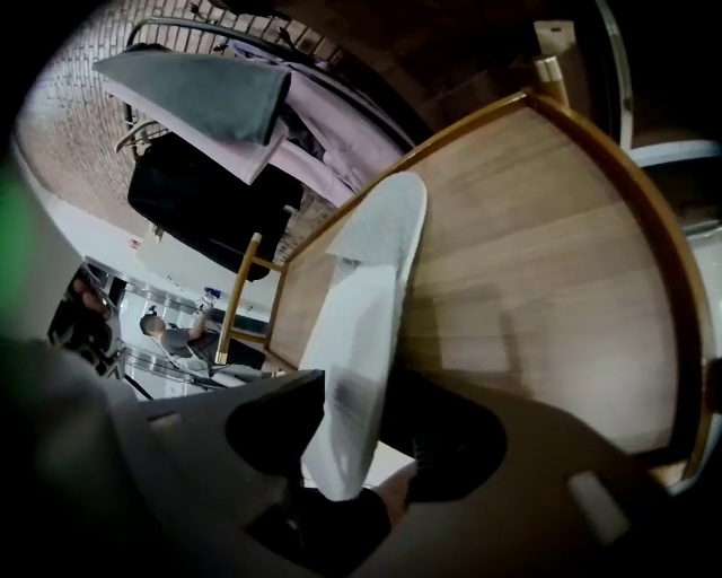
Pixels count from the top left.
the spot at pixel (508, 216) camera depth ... 0.09 m.
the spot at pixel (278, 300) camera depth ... 0.48 m.
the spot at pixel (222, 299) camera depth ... 1.55 m.
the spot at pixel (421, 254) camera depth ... 0.14 m.
